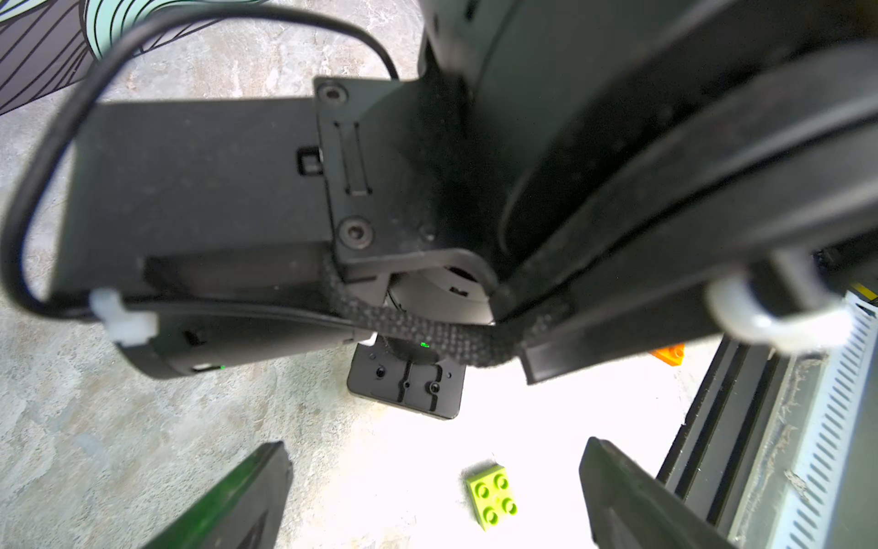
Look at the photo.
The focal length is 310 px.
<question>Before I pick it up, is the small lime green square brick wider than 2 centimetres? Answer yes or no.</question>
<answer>yes</answer>
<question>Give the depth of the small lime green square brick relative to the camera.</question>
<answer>24 centimetres</answer>
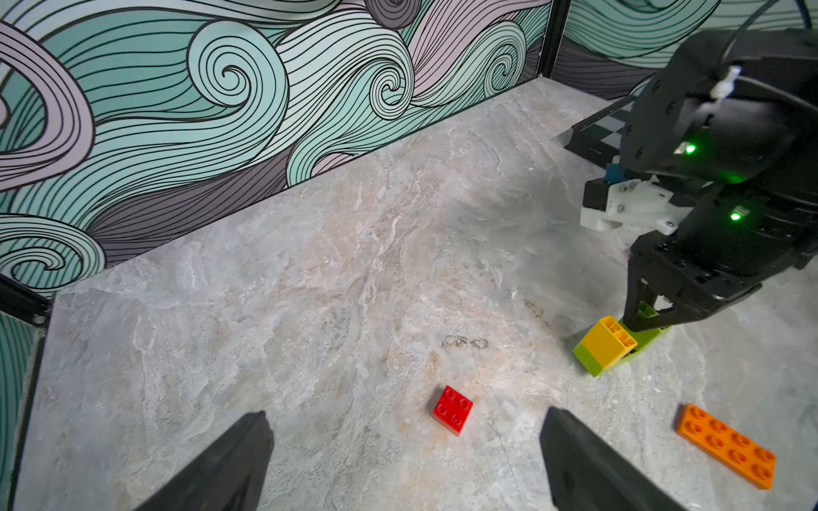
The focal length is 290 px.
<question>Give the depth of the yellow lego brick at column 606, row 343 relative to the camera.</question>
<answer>28 centimetres</answer>
